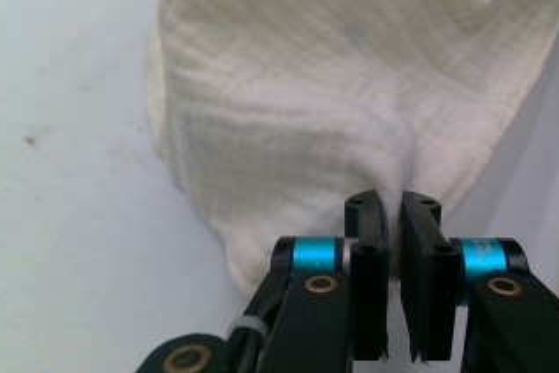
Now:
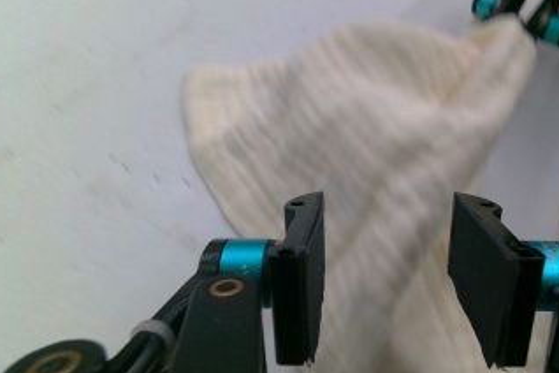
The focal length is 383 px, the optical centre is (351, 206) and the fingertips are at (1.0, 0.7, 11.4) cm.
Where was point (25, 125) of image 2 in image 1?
[58, 105]
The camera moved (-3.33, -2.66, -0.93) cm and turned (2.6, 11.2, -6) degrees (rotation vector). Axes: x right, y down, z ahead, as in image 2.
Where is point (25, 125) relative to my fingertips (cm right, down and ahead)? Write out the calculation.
In image 1: (58, 105)
Lens distortion: small
Without the rotation = (58, 105) rotated by (-2.6, -11.2, 6) degrees = (-63, 66)
Shift in x = -63 - 25 = -88 px
Pixels from centre = -63 - 351 = -414 px
Depth = (focal length * move right - pixels from centre * move ahead) / shift = (383 * (-3.33) - (-414) * (-0.93)) / (-88) = (-1275.39 - 385.02) / (-88) = -1660.41 / (-88) = 18.9 cm
Right of the camera: about -16.3 cm
Down from the camera: about -4.0 cm
From the fingertips = (right, down, depth) - fingertips = (-16.3, -4.0, 18.9) - (1.0, 0.7, 11.4) = (-17.3, -4.7, 7.5) cm
Between the fingers? no
